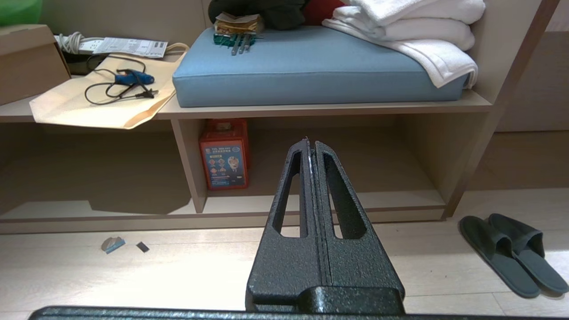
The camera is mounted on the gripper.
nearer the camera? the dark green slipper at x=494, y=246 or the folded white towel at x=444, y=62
The folded white towel
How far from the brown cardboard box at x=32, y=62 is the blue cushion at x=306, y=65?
71 cm
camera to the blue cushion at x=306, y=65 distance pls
69 cm
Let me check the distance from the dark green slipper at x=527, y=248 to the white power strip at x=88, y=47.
153 cm
